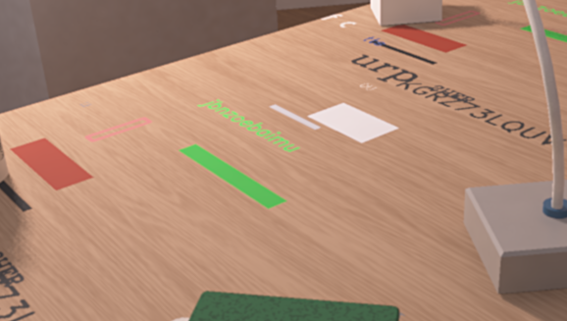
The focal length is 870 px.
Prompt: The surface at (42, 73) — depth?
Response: Approximately 1.72 metres

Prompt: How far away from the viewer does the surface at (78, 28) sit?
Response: Approximately 1.72 metres

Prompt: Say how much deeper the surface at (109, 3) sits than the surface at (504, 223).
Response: Approximately 1.24 metres

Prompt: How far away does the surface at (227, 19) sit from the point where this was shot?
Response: Approximately 1.93 metres

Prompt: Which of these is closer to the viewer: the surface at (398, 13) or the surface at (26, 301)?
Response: The surface at (26, 301)

